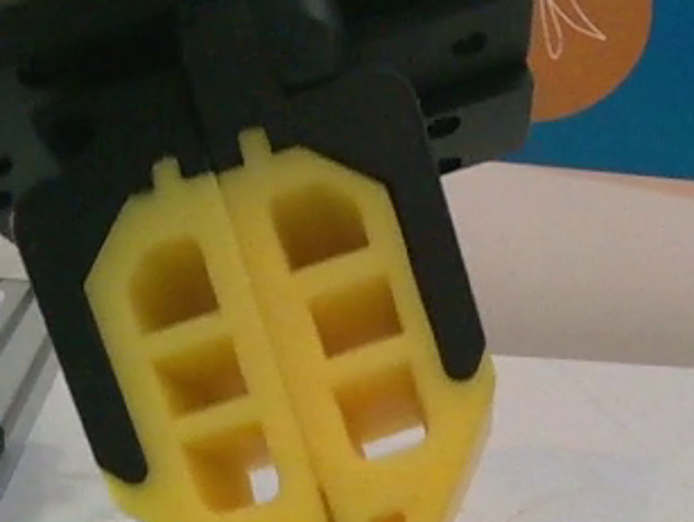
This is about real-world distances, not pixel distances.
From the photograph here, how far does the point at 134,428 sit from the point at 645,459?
0.479 m

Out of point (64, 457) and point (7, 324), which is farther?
point (7, 324)

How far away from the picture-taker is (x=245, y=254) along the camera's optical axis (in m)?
0.110

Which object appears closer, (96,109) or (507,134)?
(96,109)

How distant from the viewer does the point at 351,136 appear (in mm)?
110

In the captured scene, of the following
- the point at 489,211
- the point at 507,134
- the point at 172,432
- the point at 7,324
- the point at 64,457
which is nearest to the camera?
the point at 172,432

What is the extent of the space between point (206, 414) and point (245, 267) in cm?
1.9

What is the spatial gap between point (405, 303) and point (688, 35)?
611 mm

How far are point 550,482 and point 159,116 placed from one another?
1.420ft

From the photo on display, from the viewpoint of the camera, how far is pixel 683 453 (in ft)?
1.782

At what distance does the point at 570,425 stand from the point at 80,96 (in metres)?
0.495

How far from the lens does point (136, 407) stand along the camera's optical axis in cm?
11.0

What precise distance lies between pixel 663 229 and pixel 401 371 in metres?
0.640

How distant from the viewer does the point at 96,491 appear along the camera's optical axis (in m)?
0.444

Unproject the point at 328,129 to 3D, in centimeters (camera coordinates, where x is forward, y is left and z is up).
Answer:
(11.0, 0.2, 1.6)

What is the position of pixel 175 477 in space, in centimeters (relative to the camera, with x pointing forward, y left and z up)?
(11.0, 2.1, -2.7)

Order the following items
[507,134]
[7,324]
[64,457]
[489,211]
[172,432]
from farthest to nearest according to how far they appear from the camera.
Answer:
[489,211] → [7,324] → [64,457] → [507,134] → [172,432]

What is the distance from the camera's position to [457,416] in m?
0.110

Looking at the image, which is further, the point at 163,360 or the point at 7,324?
the point at 7,324

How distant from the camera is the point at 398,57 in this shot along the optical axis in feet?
0.447

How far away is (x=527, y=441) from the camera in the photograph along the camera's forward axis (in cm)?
53.5

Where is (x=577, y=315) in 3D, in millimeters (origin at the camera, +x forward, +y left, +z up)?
(719, -188, -45)

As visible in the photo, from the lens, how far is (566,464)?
1.696 ft
